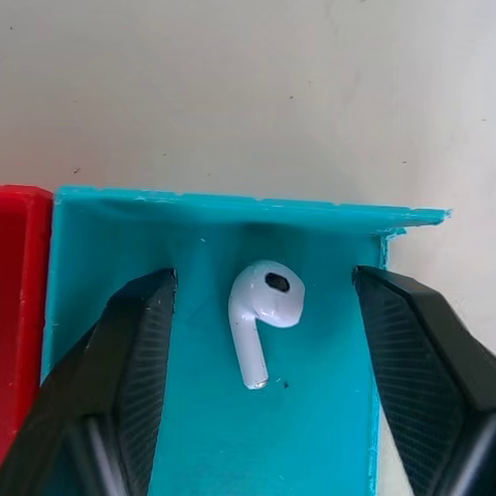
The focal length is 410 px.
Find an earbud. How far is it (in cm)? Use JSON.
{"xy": [264, 316], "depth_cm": 9.7}
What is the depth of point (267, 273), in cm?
9.9
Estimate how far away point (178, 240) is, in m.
0.11
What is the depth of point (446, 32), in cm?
11.7
